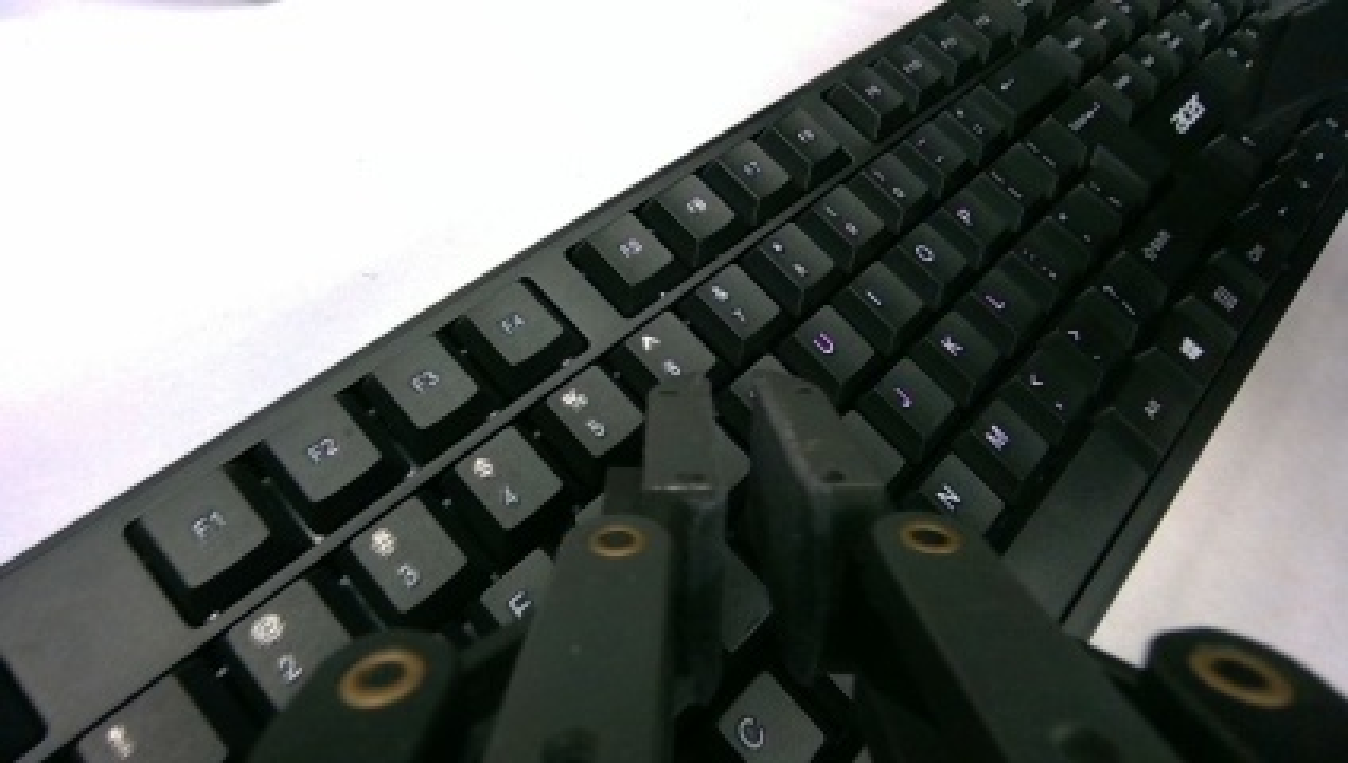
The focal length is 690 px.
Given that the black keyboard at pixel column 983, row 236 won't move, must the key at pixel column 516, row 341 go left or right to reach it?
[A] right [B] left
[A]
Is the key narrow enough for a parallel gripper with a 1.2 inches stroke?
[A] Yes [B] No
[A]
